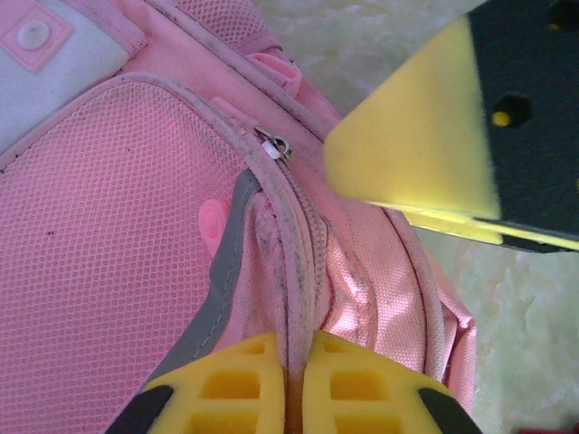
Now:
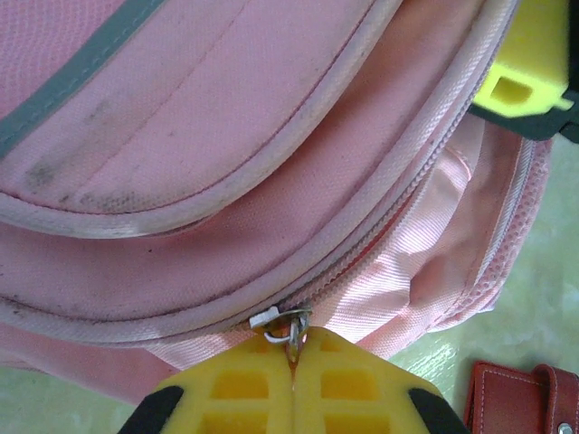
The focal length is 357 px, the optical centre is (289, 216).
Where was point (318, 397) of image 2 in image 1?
on the gripper
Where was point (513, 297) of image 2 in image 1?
[538, 359]
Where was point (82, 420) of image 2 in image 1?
out of view
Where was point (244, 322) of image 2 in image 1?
moved
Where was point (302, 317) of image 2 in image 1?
moved
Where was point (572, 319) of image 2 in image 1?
out of view
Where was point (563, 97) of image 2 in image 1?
moved
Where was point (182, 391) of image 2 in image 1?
on the gripper
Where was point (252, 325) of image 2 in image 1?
moved
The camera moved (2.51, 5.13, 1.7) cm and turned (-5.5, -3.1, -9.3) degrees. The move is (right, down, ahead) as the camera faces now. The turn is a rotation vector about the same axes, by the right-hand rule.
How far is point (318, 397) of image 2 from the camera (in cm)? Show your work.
In image 1: it moves with the camera, so can't triangulate
Estimated depth ≈ 6.2 cm
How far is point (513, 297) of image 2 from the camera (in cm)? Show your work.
In image 1: (538, 359)
Lens distortion: small
With the camera's turn undone = (538, 359) rotated by (5.5, 3.1, 9.3) degrees = (533, 365)
Parallax in y = 365 - 297 = 68 px
Pixels from centre = 365 - 216 = 149 px
Depth = (focal length · move down - pixels from centre · move ahead) / parallax = (357 · 5.13 - 149 · 1.7) / 68 = (1831.41 - 253.3) / 68 = 1578.11 / 68 = 23.2 cm
